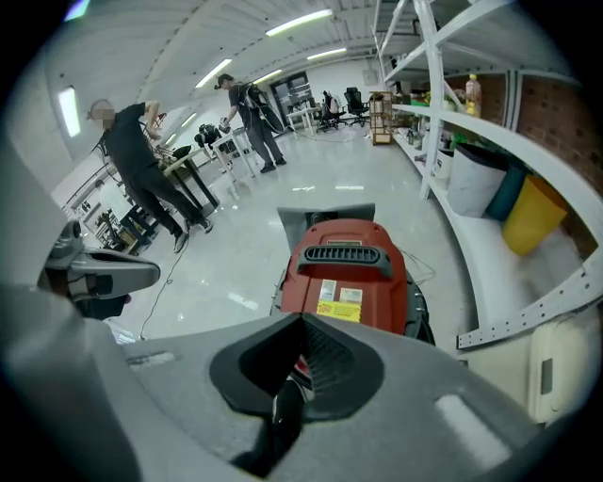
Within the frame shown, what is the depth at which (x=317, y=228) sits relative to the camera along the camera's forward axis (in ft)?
0.909

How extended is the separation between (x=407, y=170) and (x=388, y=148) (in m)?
0.827

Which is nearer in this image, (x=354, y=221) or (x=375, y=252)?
(x=375, y=252)

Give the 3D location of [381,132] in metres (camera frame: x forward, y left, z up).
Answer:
(1.682, -1.203, 1.693)

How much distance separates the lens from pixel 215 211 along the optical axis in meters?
1.653

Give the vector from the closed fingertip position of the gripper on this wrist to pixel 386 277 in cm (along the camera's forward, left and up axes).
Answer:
(7.0, -12.4, 0.5)

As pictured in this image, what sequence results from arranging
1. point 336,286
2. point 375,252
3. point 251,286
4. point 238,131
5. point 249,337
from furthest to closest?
point 238,131, point 251,286, point 336,286, point 375,252, point 249,337

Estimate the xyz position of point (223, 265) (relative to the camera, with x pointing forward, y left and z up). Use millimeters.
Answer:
(922, 555, -164)

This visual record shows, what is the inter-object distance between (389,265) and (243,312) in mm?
720

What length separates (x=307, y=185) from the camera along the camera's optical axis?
1.347 meters

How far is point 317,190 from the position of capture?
1.226 meters

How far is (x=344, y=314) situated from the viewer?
0.170 meters

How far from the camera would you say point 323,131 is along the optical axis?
3.613 m

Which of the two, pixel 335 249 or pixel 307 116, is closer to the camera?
pixel 335 249

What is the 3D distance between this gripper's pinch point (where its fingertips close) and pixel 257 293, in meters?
0.679

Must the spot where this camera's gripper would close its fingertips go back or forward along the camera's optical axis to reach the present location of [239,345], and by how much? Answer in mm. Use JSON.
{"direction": "back", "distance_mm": 51}

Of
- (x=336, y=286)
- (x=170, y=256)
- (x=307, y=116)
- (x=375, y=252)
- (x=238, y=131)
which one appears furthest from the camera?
(x=307, y=116)

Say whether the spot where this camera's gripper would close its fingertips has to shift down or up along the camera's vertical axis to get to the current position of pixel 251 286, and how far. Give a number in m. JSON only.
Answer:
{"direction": "down", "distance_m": 0.191}

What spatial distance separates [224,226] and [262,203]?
1.432 ft

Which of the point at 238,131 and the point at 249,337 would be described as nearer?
the point at 249,337

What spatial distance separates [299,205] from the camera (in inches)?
44.84

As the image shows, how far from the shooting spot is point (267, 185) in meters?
1.648

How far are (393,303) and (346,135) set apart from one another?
3627 mm

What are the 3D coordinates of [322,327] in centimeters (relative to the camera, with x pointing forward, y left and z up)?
(8.2, -1.3, -5.4)

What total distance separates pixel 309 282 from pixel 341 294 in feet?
0.167

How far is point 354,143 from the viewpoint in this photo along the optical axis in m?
2.038

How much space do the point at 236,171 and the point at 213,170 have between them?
2.326m
